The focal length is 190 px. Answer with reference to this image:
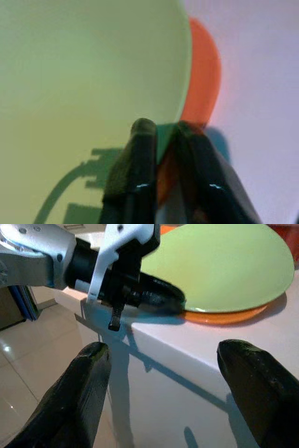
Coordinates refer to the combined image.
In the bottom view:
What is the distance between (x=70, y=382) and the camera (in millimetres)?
65

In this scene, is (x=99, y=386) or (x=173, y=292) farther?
(x=173, y=292)

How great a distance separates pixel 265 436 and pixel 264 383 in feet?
0.065

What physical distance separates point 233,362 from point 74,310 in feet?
1.000

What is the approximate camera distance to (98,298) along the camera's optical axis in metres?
0.201

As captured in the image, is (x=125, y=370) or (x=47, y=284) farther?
(x=125, y=370)

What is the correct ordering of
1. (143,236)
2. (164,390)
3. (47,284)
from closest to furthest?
1. (143,236)
2. (47,284)
3. (164,390)

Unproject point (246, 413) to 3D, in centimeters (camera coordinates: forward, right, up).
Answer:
(7.7, 4.2, -3.3)

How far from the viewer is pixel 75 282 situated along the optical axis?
202mm

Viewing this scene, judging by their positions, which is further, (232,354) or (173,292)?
(173,292)

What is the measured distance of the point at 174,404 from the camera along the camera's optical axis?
26.4cm

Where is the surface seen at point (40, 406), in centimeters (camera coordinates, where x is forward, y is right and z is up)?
(6.0, -3.4, -2.3)

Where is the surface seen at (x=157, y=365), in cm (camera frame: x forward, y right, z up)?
(24.8, 1.5, -4.2)

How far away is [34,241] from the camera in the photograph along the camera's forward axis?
0.563ft

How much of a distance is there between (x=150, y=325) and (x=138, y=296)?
4.3 cm

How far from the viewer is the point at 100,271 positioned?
18.1cm

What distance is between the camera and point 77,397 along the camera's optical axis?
60 millimetres

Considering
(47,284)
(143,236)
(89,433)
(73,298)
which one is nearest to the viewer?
(89,433)

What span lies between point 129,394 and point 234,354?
0.317 metres

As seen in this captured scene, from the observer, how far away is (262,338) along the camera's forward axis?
19.9 cm

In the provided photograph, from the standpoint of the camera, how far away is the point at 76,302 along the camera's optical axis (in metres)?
0.317

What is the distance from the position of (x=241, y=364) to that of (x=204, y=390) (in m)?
0.137
